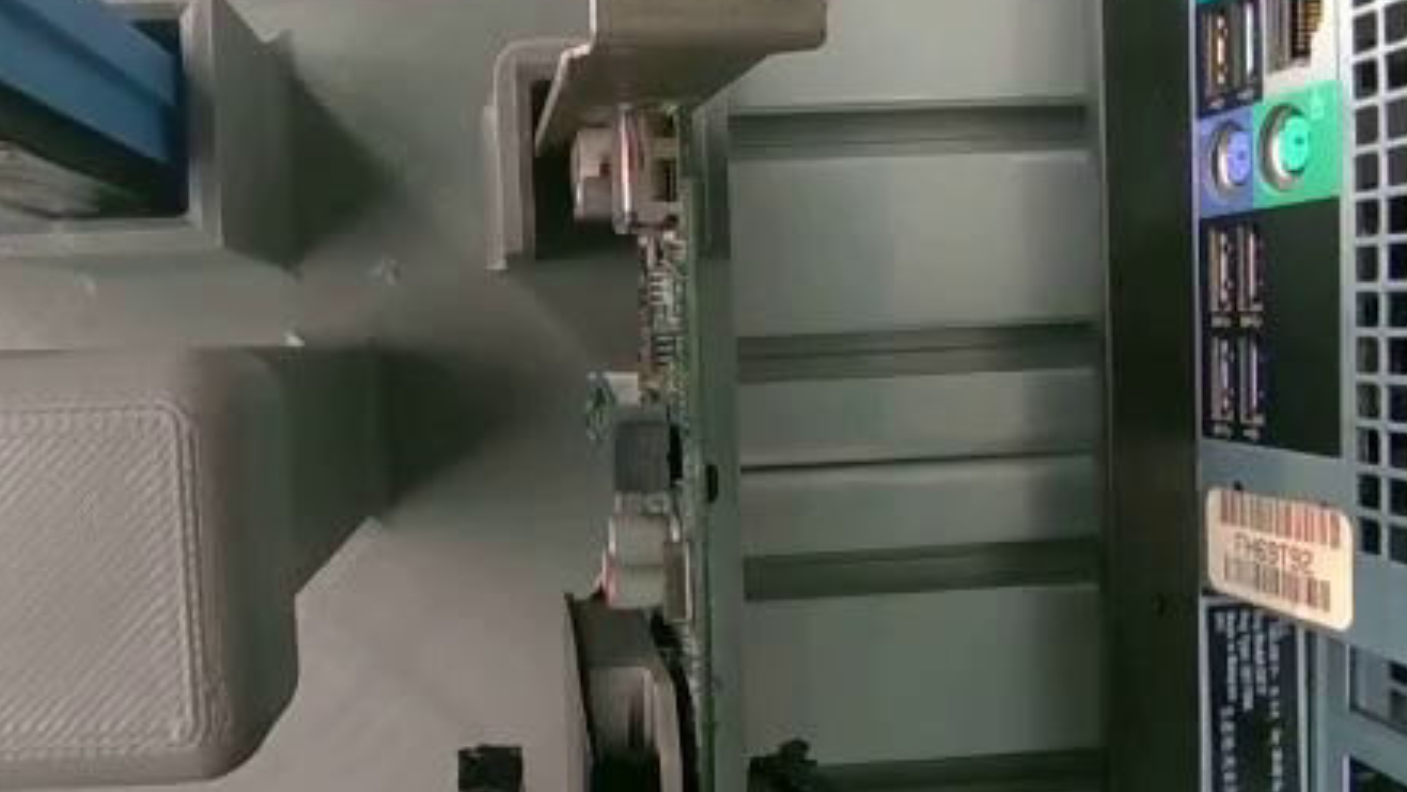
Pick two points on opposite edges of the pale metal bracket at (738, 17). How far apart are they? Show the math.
Physical size ≈ 1.9 cm
Opposite edges: (591, 17), (825, 17)
Size in pixels = 825 - 591 = 234 px
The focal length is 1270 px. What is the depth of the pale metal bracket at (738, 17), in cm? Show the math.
Depth = focal length · physical size / size in pixels = 1270 · 1.9 / 234 = 10.3 cm
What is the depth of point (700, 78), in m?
0.12
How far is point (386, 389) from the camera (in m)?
0.22
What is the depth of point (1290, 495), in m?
0.19
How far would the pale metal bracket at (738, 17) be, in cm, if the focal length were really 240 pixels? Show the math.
Depth = focal length · physical size / size in pixels = 240 · 1.9 / 234 = 1.9 cm
